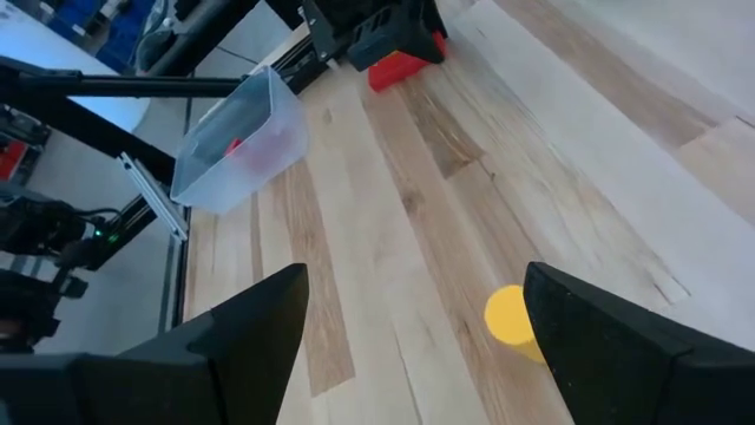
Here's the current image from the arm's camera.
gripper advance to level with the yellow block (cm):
6.6
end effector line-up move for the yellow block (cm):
right by 5.3 and down by 6.1
